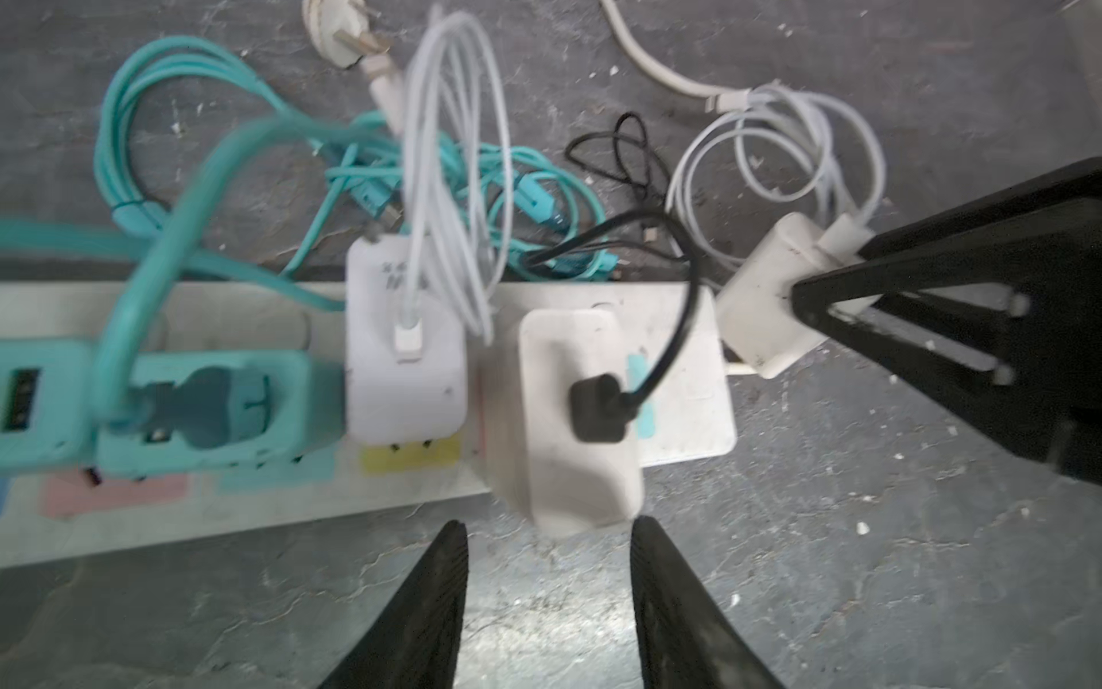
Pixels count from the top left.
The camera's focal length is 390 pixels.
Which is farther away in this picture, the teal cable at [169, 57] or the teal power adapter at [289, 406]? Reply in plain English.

Comparing how far the teal cable at [169, 57] and the teal power adapter at [289, 406] are from the camera, the farther is the teal cable.

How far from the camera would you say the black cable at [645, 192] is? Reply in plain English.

Looking through the camera, the black cable at [645, 192] is about 23.3 cm away.

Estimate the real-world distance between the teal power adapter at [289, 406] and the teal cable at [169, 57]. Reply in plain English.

The real-world distance between the teal power adapter at [289, 406] and the teal cable at [169, 57] is approximately 18.3 cm.

